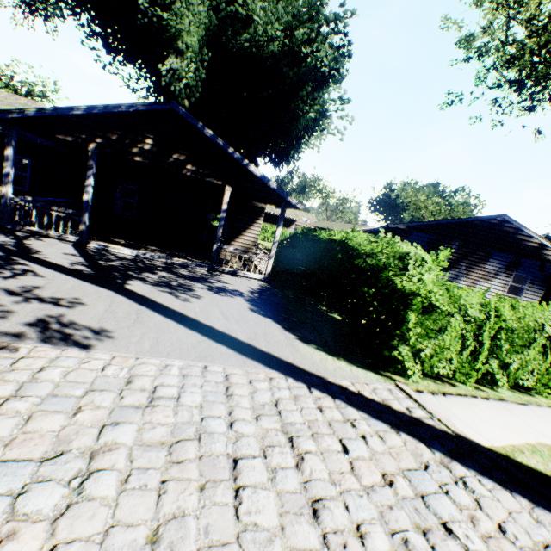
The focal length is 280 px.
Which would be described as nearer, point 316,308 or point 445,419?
point 445,419

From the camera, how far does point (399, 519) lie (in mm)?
2797

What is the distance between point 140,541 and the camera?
2070mm

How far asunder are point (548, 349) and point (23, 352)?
1102 cm

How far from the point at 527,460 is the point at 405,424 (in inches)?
72.1

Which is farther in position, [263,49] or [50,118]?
[263,49]

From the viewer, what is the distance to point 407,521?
2801 mm

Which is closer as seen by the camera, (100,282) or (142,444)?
(142,444)

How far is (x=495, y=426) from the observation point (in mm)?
4980

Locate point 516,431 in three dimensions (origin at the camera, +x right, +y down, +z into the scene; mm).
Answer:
(4373, 2829, 4988)

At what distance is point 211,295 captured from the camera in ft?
28.0

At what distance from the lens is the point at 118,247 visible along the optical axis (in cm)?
1088

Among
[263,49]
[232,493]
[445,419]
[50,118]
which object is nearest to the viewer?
[232,493]

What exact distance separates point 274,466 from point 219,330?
357 centimetres

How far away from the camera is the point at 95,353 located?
425 cm

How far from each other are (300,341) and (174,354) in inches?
122

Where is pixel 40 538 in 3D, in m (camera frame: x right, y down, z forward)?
(-1.65, 1.85, 1.93)

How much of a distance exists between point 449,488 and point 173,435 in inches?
133

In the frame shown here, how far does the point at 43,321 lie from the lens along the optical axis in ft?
15.6

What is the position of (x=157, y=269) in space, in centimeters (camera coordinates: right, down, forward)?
(-423, -20, 985)

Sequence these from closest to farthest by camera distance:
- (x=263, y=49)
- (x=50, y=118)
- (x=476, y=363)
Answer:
1. (x=476, y=363)
2. (x=50, y=118)
3. (x=263, y=49)

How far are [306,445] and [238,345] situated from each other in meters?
2.67

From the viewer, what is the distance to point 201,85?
87.4 ft
